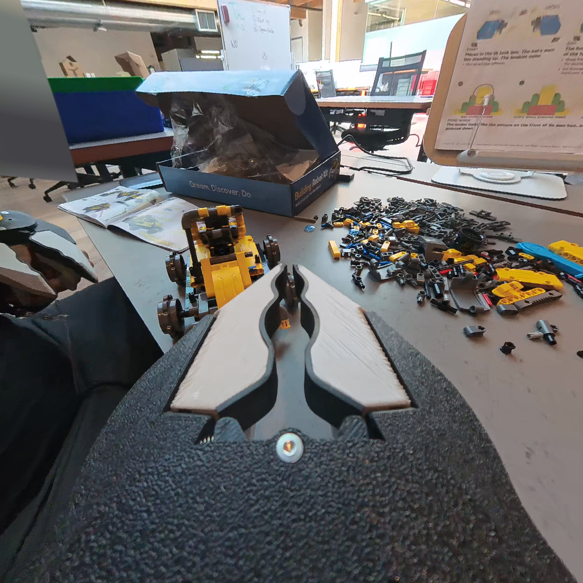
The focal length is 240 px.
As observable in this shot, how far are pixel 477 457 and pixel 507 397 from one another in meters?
0.172

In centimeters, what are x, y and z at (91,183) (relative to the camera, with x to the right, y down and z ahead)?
(-205.6, -111.1, 251.1)

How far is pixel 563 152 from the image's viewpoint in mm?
382

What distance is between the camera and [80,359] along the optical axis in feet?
1.071

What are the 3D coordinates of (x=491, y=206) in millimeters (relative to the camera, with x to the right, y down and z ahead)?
(351, -150, 430)

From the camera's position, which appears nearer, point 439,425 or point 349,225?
point 439,425

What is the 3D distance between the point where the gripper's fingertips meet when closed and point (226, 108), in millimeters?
464

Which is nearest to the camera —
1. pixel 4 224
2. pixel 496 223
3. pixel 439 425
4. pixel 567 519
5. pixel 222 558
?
pixel 222 558

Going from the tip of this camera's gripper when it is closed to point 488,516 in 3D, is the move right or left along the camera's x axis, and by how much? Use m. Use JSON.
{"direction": "right", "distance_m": 0.035}

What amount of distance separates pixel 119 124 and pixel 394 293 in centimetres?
87.1

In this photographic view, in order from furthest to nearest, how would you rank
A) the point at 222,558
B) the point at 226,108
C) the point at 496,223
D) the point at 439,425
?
the point at 226,108 → the point at 496,223 → the point at 439,425 → the point at 222,558

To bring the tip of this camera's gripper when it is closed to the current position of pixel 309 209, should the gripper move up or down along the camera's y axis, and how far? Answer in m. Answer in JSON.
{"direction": "up", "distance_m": 0.135}

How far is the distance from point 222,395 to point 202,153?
1.822 feet

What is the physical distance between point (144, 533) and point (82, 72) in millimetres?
7558

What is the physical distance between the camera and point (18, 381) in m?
0.246

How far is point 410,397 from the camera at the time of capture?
2.61 inches

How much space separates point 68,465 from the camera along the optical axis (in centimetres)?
23.3

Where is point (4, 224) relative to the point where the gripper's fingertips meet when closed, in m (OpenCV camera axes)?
(-0.322, -0.061, 0.122)

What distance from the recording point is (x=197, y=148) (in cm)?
49.5

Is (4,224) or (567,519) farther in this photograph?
(4,224)

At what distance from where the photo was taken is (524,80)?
1.271 ft

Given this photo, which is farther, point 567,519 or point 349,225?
point 349,225

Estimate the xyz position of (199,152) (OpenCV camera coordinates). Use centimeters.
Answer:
(-18.7, -28.3, 49.8)

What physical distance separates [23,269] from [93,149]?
1.731 ft

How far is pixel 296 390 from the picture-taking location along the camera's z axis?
187 millimetres

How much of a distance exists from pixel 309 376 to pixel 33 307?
0.377 metres

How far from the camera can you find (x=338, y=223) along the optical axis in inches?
15.43
